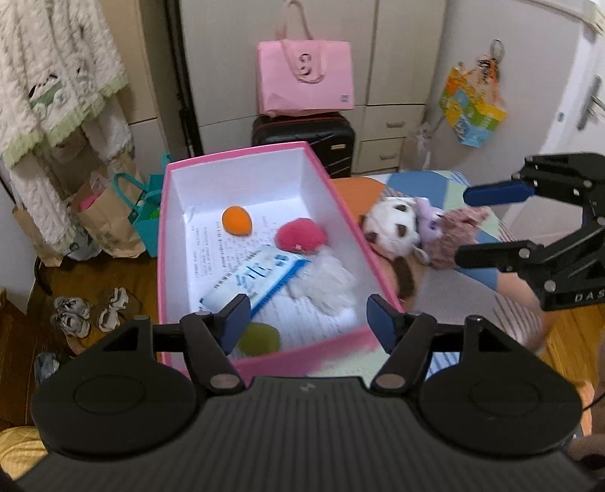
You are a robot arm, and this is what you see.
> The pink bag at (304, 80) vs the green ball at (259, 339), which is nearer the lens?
The green ball is closer.
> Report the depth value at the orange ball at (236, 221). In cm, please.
Maybe 39.5cm.
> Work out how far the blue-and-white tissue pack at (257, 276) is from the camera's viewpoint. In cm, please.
33.0cm from the camera.
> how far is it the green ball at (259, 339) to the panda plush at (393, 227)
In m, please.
I get 0.219m.
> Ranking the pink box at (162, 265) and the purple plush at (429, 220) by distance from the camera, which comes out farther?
The purple plush, it's more distant.
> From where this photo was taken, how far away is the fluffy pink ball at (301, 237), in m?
About 0.371m from the camera.
